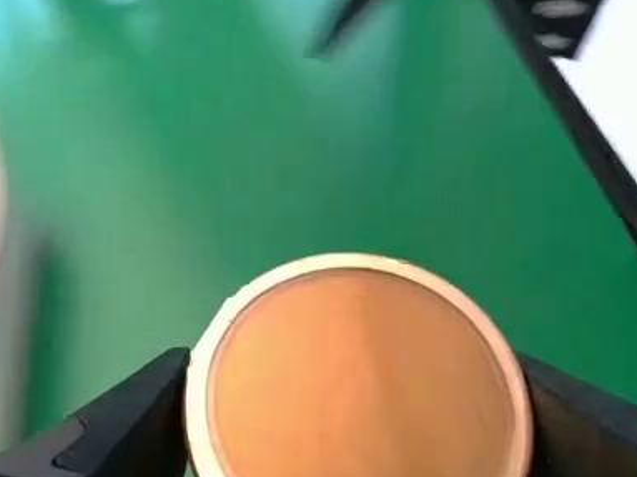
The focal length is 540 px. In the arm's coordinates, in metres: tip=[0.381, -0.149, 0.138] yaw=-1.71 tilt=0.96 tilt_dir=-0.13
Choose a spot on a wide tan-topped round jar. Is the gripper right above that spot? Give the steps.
Wide tan-topped round jar: pixel (360, 413)
Spot straight below the gripper: (330, 377)
Error right in the picture ≈ 0.003 m
Error up in the picture ≈ -0.015 m
Picture right, in the arm's axes = (cos(yaw), sin(yaw)) = (cos(-1.71), sin(-1.71)) = (-0.139, -0.990)
Picture up, in the arm's axes = (-sin(yaw), cos(yaw)) = (0.990, -0.139)
Move = error right · picture right + error up · picture up = 0.003 · (-0.139, -0.990) + (-0.015) · (0.990, -0.139) = (-0.015, -0.001) m
Target = tip + move = (0.381, -0.149) + (-0.015, -0.001) = (0.366, -0.150) m
Distance to move = √((-0.015)² + (-0.001)²) = 0.015 m
Lined up (within 0.02 m)? 0.015 < 0.02, so yes
